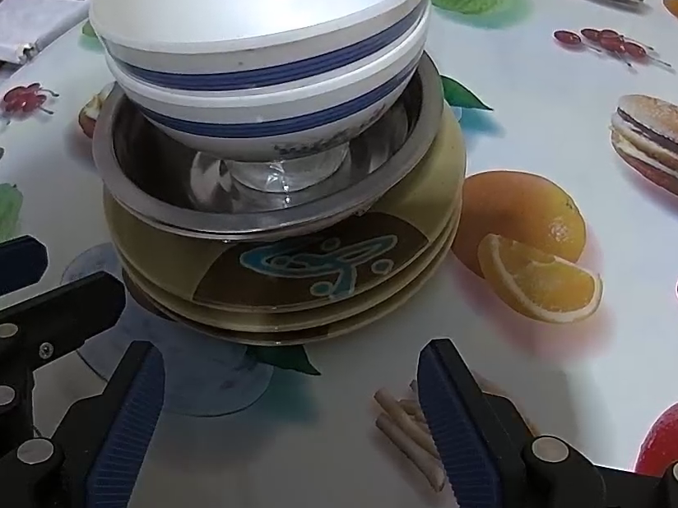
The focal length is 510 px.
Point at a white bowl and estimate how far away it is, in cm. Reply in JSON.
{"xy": [318, 118], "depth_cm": 13.7}
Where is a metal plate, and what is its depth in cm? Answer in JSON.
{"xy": [180, 189], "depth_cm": 19.8}
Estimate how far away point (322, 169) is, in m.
0.195
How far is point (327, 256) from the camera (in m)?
0.172
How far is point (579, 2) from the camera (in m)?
0.318
